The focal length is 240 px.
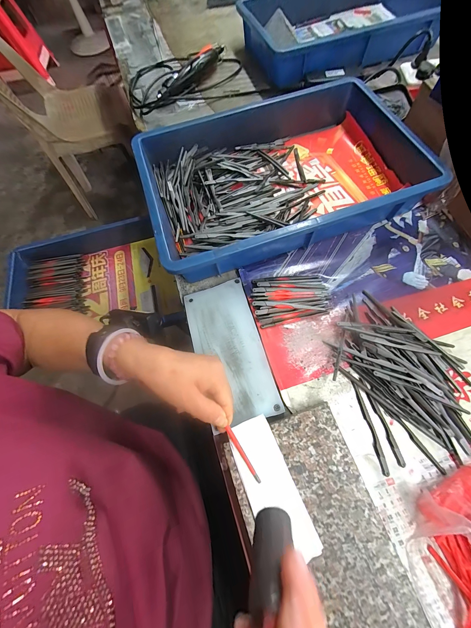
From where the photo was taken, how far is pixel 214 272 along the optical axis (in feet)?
1.251

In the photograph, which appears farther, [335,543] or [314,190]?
[314,190]

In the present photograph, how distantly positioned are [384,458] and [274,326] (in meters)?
0.203

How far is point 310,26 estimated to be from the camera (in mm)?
595

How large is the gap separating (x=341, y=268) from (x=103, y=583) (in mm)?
433

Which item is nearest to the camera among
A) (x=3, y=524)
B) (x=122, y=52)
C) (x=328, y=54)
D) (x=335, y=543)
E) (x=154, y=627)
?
(x=3, y=524)

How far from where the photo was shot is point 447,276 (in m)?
0.350

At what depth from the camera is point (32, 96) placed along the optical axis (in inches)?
70.08

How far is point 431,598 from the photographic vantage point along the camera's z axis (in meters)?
0.242

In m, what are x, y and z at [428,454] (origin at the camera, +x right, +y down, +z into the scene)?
(0.230, 0.165, 0.282)

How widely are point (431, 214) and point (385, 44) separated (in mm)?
440

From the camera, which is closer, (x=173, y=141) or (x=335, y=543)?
(x=335, y=543)

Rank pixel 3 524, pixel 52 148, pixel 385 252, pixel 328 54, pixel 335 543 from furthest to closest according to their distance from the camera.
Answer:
pixel 52 148
pixel 328 54
pixel 385 252
pixel 335 543
pixel 3 524

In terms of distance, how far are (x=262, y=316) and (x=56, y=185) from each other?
5.667 ft

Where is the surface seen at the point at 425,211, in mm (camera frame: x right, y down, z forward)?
(326, -178, 389)

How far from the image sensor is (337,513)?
0.253 m

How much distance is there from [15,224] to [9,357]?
5.454 ft

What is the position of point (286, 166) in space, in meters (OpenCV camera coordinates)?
(0.100, -0.287, 0.445)

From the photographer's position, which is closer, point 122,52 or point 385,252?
point 385,252

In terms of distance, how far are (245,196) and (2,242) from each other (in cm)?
166.4

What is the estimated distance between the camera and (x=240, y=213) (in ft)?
1.303

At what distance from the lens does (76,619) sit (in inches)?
7.24

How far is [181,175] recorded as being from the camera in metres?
0.421
